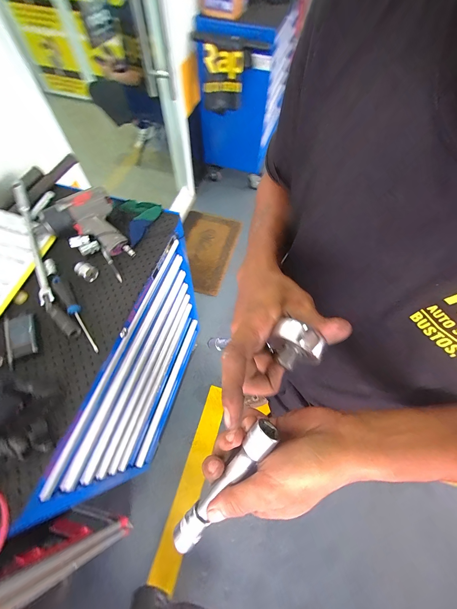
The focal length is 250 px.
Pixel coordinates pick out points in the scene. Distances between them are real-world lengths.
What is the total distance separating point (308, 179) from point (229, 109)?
1.785 metres

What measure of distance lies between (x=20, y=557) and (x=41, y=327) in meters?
0.490

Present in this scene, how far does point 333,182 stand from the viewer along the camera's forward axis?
228mm

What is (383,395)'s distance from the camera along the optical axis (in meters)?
0.309

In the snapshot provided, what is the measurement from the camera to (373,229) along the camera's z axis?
0.206 m

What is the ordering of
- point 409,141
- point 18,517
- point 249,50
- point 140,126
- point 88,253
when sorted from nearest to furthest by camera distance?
point 409,141 < point 18,517 < point 88,253 < point 249,50 < point 140,126

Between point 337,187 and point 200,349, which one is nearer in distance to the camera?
point 337,187

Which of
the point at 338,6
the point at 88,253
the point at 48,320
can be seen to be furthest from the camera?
the point at 88,253

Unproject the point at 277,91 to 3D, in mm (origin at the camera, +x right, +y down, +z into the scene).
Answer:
(329, -1433, 1679)

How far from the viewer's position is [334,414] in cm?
23.1

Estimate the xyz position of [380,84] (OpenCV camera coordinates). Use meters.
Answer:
(0.108, -0.157, 0.178)

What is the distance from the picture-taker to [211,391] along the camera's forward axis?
52.77 inches

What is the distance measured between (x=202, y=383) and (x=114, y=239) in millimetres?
990

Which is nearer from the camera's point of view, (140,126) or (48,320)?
(48,320)

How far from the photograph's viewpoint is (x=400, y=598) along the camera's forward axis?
3.544 feet

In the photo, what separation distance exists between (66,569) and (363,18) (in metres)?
1.093

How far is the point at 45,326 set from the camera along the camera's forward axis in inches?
19.37

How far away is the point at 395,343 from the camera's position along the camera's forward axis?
0.243m

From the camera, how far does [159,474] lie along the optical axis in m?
1.211

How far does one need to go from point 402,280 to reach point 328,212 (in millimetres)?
88

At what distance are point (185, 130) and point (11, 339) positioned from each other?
66.12 inches

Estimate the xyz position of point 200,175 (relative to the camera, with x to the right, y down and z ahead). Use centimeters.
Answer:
(-21.9, -99.6, 193.2)

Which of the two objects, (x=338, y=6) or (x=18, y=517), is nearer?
(x=338, y=6)
